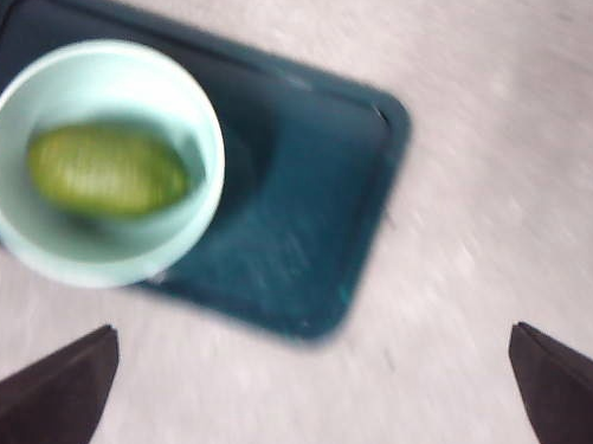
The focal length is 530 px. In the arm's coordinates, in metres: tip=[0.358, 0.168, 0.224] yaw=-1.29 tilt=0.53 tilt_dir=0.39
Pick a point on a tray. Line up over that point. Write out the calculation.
Tray: at (317, 214)
Going straight down, the gripper lands at: (332, 315)
Offset right in the image ~ -0.009 m
Offset up in the image ~ 0.059 m
Image right, in the arm's axes = (cos(yaw), sin(yaw)) = (cos(-1.29), sin(-1.29)) = (0.277, -0.961)
Image up, in the arm's axes = (-sin(yaw), cos(yaw)) = (0.961, 0.277)
Move = offset right * image right + offset up * image up = -0.009 * (0.277, -0.961) + 0.059 * (0.961, 0.277) = (0.054, 0.025) m
Goal = tip + move = (0.358, 0.168) + (0.054, 0.025) = (0.412, 0.193) m
Distance to move = sqrt(0.054**2 + 0.025**2) = 0.060 m
Lined up to begin with (within 0.02 m)? 0.060 >= 0.02, so no
